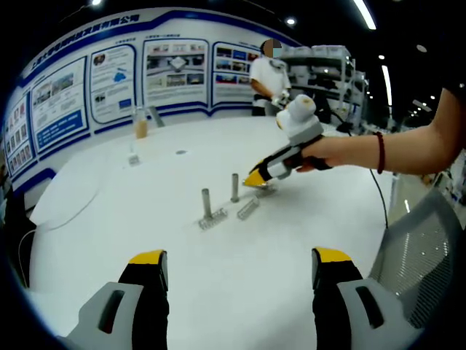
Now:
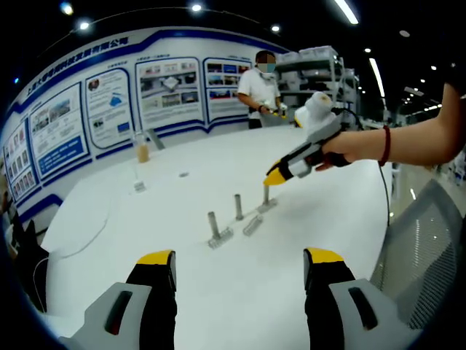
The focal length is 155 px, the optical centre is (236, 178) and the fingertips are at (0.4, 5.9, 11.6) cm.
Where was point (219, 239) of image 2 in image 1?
[210, 220]
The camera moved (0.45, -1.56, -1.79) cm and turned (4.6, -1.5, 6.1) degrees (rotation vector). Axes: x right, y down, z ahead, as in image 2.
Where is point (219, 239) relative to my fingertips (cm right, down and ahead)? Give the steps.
In image 1: (210, 220)
Lens distortion: small
Corrected for the turn = (210, 220) rotated by (-4.6, 1.5, -6.1) degrees = (219, 236)
Parallax in y = 236 - 239 = -3 px, too small to triangulate
Depth by eye: about 26.8 cm
Right of the camera: about -3.3 cm
Down from the camera: about 11.2 cm
Offset = (right, down, depth) - fingertips = (-3.3, 11.2, 26.8) - (0.4, 5.9, 11.6) = (-3.7, 5.3, 15.2) cm
Between the fingers? no
